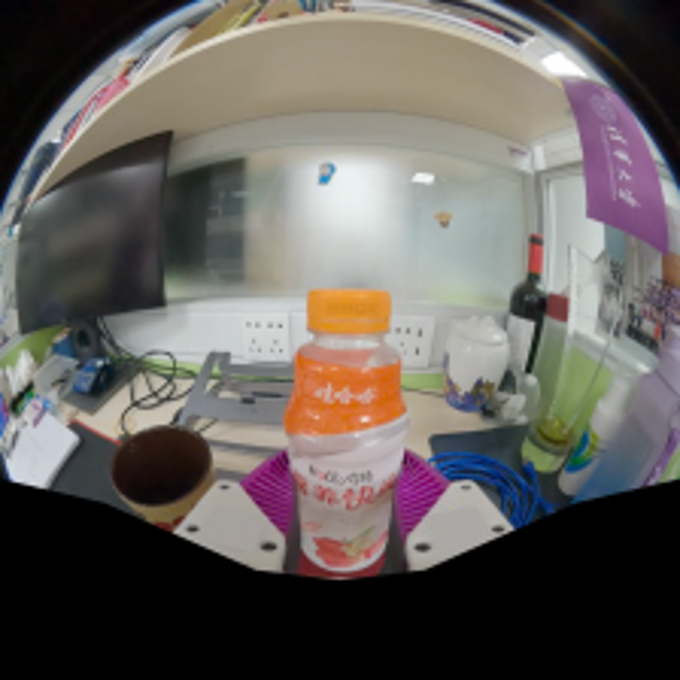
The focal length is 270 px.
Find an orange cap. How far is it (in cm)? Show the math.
Location: (350, 311)
Endpoints: (349, 289), (349, 335)
Size in pixels = 335 - 289 = 46 px
Real size ≈ 1.6 cm
Depth = focal length × real size / size in pixels = 270 × 1.6 / 46 = 9.4 cm
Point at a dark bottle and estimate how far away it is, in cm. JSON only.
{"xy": [526, 320], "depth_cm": 34.0}
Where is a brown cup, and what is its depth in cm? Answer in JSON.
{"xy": [159, 472], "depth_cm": 17.3}
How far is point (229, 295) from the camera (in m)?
0.448
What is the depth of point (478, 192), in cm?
36.4
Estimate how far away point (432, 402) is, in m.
0.428
